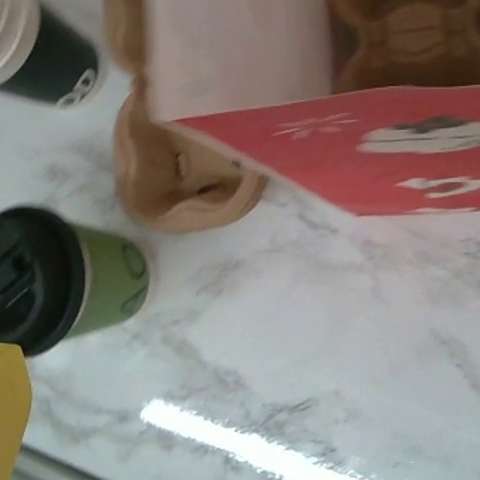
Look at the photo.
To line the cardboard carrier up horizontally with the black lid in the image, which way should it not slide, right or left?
right
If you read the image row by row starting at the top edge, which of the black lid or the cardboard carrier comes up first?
the cardboard carrier
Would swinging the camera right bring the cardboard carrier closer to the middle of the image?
yes
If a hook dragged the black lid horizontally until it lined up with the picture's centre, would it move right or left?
right
